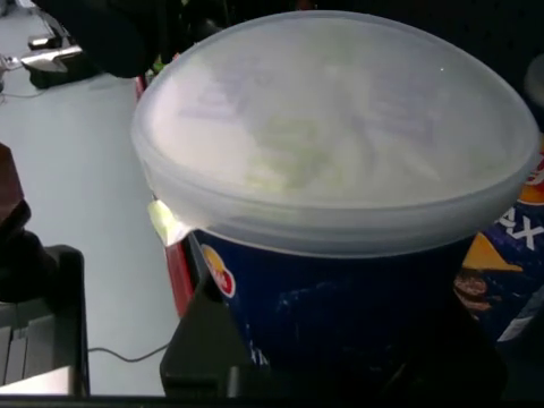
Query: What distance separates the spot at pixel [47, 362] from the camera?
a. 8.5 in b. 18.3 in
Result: b. 18.3 in
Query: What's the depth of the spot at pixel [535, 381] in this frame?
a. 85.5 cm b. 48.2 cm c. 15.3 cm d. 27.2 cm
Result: d. 27.2 cm
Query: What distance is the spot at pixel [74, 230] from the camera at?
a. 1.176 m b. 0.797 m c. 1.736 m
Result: c. 1.736 m
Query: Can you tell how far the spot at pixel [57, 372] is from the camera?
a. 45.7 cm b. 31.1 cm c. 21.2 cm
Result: a. 45.7 cm
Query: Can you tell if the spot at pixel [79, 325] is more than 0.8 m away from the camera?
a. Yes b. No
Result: b. No
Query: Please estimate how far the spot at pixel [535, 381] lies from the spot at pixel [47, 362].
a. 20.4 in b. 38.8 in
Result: a. 20.4 in
